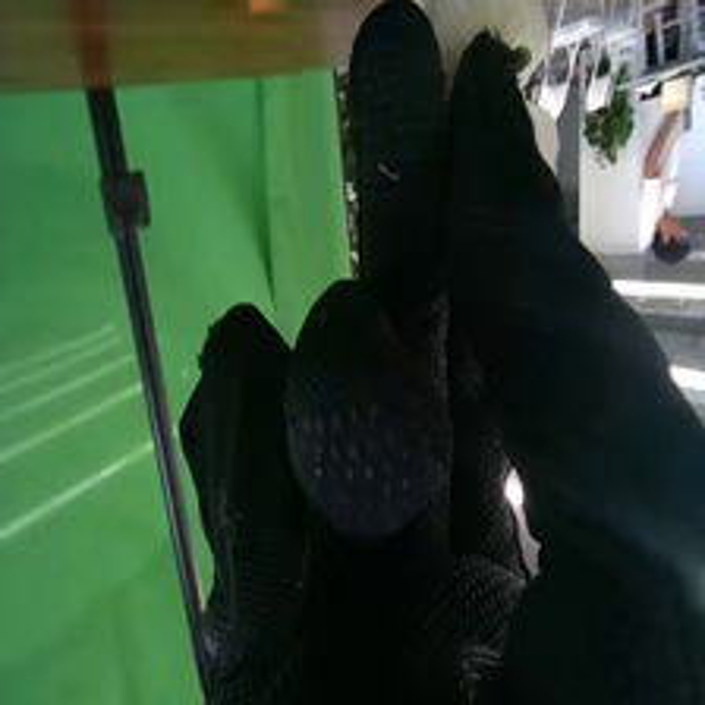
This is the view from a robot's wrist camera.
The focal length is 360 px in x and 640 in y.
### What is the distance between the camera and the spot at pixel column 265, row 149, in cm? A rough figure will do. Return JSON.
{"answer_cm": 124}

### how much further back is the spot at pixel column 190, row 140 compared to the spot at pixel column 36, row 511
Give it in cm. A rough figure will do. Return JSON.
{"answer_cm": 20}

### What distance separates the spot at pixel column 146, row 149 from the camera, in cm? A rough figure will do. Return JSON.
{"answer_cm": 98}

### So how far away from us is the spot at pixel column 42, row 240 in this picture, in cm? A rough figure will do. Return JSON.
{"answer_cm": 85}

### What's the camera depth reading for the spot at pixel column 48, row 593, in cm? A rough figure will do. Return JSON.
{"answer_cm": 88}

